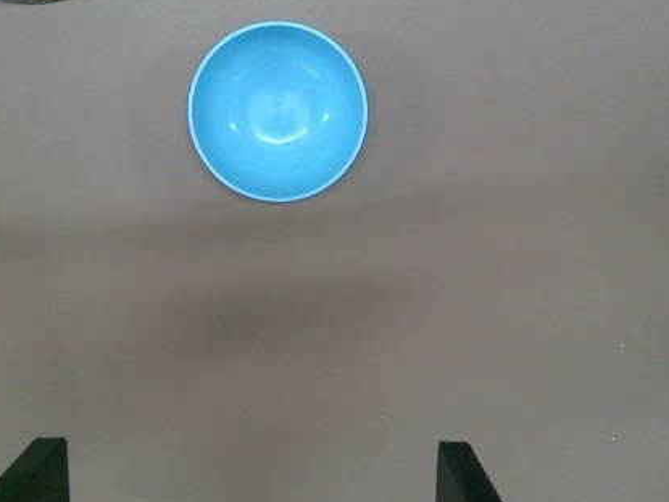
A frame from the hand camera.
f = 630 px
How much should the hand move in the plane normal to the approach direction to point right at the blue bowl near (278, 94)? left by 0.4 cm, then up by 13.1 cm
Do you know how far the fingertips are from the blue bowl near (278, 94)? 37.3 cm
